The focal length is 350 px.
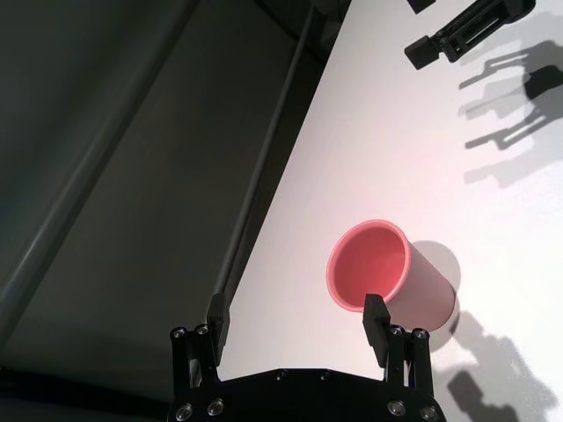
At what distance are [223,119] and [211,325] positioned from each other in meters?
0.983

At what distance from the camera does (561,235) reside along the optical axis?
229mm

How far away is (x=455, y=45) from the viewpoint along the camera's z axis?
22.9 centimetres

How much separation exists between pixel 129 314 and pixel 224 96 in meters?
0.692

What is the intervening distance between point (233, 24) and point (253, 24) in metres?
0.097

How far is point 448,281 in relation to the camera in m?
0.265

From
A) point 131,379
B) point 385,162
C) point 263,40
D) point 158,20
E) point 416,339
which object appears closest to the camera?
point 416,339

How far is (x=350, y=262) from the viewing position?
26.2 cm

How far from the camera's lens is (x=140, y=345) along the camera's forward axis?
0.807 m

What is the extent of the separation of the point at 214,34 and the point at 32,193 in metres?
0.722

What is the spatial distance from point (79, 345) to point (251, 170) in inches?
25.73

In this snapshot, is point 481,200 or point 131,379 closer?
point 481,200

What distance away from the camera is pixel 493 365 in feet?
0.733

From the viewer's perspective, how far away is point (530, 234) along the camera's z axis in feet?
0.800

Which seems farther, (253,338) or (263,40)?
(263,40)

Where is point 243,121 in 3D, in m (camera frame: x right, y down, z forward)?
(-0.115, -0.288, 1.120)

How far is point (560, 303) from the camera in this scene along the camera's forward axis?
0.213m

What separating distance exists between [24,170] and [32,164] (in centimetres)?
2.0

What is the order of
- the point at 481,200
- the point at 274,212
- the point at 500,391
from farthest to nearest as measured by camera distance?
the point at 274,212 → the point at 481,200 → the point at 500,391

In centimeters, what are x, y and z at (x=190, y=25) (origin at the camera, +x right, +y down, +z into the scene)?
(-27.0, -56.5, 104.7)

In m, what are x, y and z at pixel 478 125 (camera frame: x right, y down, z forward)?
(0.187, -0.080, 0.320)

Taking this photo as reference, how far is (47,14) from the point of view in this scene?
0.803m

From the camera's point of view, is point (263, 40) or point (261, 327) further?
point (263, 40)
